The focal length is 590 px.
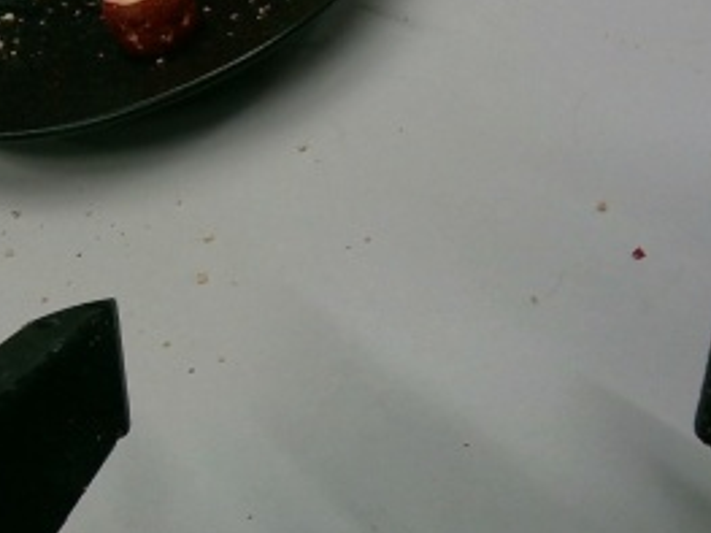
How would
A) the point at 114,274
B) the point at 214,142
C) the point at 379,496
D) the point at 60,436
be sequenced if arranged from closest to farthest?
the point at 60,436 → the point at 379,496 → the point at 114,274 → the point at 214,142

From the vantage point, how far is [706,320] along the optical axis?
0.122m

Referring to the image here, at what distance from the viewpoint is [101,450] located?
0.081 metres

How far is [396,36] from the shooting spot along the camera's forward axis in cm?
19.8

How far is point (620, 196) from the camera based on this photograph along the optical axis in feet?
0.474

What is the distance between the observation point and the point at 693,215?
137 mm

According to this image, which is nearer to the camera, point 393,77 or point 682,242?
point 682,242

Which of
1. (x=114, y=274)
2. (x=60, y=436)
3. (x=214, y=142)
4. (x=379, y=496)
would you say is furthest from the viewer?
(x=214, y=142)

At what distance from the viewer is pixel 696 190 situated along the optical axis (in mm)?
141

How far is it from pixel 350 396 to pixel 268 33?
11.2 cm

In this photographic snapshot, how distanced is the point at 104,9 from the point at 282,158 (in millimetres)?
83

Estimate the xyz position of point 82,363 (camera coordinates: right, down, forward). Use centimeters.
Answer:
(-3.6, 1.3, 7.7)

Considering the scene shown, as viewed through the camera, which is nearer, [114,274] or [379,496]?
[379,496]

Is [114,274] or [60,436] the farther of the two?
[114,274]

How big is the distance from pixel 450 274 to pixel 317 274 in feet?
0.109

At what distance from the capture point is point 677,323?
4.86 inches

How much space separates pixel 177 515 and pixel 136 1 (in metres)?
0.155

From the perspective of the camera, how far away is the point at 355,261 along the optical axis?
14.9cm

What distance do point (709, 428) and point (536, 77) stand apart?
0.392ft

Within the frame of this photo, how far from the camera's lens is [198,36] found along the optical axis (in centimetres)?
20.1

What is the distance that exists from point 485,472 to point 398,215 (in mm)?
68

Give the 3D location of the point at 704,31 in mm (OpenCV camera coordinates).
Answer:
(102, -69, 171)

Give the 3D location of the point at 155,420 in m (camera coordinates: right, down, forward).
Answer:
(-0.046, 0.035, 0.134)
